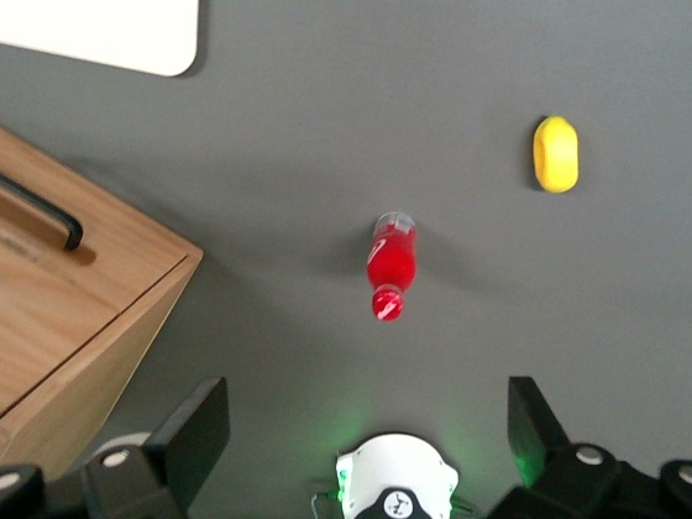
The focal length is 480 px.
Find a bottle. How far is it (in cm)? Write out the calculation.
Pixel: (392, 266)
Edge pixels: (366, 267), (415, 265)
Span in the image = √((415 - 366)² + (267 - 265)²) = 49 px
Real span ≈ 5.1 cm
Distance = focal length · real span / span in the image = 480 · 5.1 / 49 = 50.0 cm
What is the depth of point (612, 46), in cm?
51.7
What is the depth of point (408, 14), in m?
0.512
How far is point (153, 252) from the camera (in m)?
0.556
